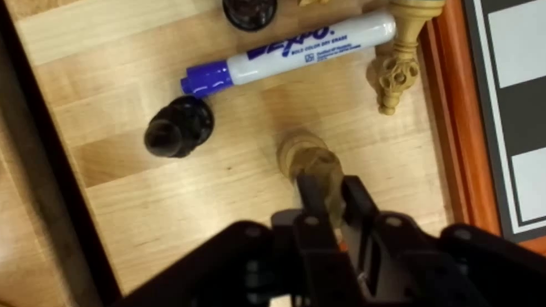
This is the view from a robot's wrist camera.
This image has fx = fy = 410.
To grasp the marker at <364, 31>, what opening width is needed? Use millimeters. 16 millimeters
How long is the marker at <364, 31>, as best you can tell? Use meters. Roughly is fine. Maybe 0.12 meters.
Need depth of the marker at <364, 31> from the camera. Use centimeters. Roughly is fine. Around 22 centimeters.
